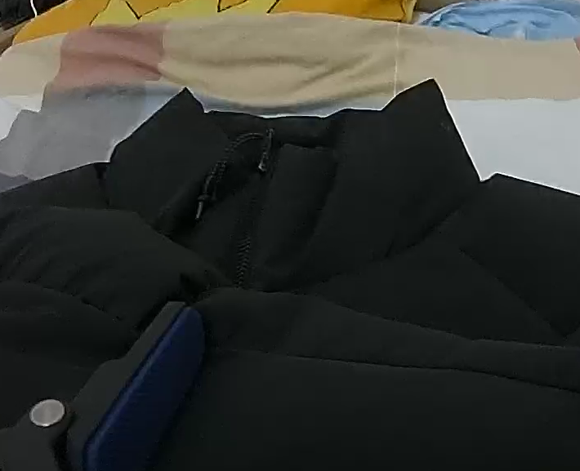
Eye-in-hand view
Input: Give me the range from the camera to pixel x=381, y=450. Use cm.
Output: The distance between the camera and pixel x=381, y=450 comes out to 9.6 centimetres.
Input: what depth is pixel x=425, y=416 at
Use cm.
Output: The camera is separated from pixel x=425, y=416 by 10.1 centimetres.
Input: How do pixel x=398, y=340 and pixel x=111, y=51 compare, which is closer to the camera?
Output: Of pixel x=111, y=51 and pixel x=398, y=340, the one nearer the lens is pixel x=398, y=340.
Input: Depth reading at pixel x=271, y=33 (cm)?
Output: The camera depth at pixel x=271, y=33 is 46.8 centimetres.
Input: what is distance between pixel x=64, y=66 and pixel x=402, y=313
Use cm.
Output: A string stretched from pixel x=64, y=66 to pixel x=402, y=313 would measure 55.6 centimetres.
